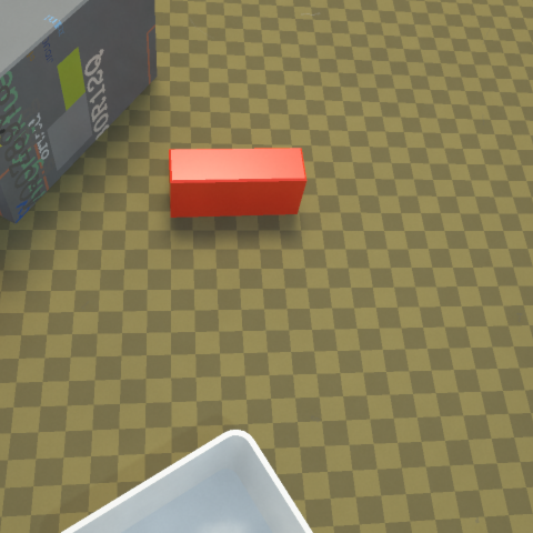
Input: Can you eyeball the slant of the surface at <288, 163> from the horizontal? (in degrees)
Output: 0 degrees
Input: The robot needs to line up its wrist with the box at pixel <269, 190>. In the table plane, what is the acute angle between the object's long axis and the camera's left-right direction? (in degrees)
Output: 6 degrees
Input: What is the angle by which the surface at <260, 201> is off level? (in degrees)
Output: 90 degrees
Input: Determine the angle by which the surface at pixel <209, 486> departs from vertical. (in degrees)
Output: 89 degrees
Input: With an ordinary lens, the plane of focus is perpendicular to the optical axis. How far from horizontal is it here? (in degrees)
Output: 29 degrees
